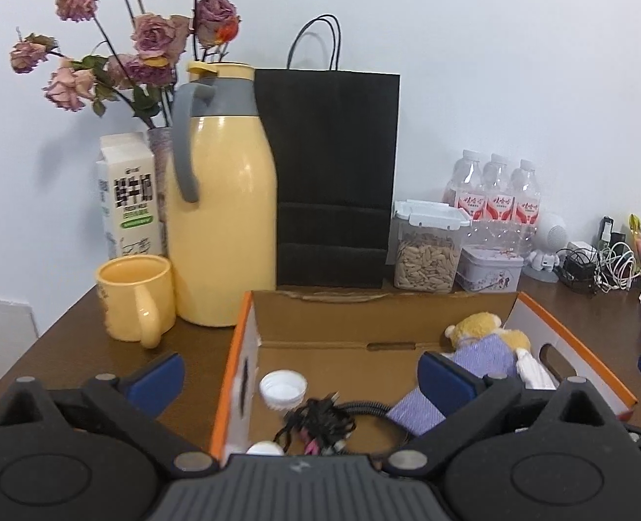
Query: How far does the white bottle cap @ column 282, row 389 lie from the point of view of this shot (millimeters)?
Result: That's 312 millimeters.
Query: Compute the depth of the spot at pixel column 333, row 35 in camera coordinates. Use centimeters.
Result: Depth: 53.8 centimeters.
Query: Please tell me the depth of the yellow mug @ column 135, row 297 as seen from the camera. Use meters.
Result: I'd estimate 0.359 meters.
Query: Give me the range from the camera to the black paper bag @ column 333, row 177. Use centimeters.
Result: Roughly 52.6 centimeters from the viewpoint.
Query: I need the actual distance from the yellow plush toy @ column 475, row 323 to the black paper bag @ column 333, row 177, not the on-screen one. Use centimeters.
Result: About 28.7 centimeters.
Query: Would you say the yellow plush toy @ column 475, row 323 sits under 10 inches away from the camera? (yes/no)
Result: No.
